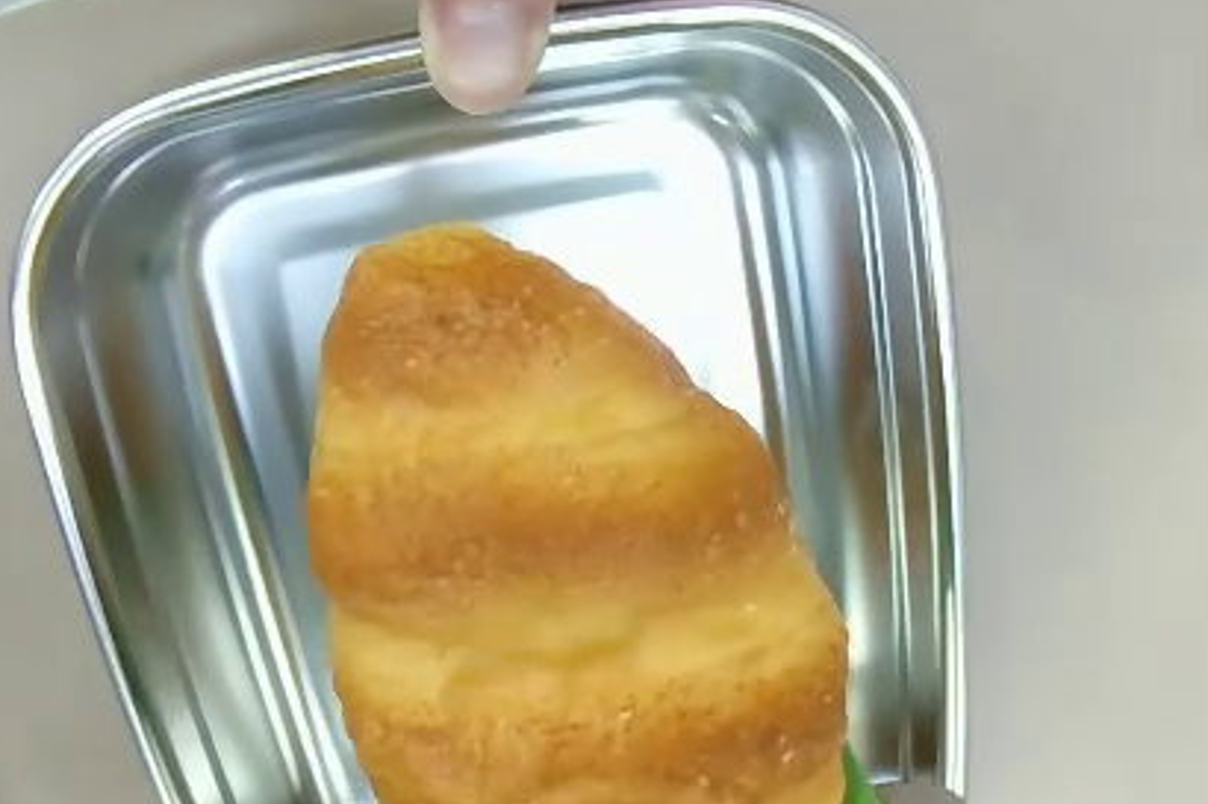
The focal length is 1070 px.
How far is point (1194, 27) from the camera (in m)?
0.186
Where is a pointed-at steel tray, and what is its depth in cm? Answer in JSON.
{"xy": [137, 316], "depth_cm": 15.6}
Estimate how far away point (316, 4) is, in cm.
17.2
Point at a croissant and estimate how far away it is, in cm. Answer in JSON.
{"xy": [576, 670], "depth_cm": 9.7}
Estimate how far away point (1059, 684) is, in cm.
22.7
